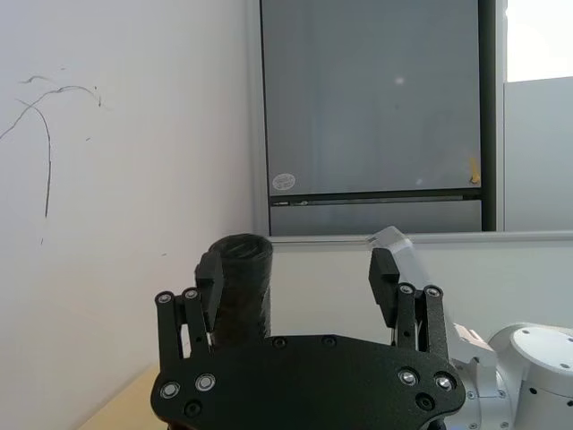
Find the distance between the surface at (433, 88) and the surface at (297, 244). Roughly 22.5 inches
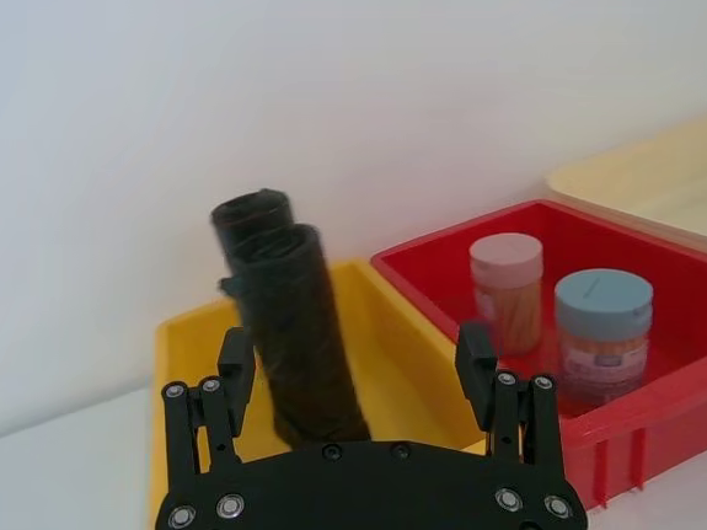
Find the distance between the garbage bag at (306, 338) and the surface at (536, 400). Roughly 4.4 inches
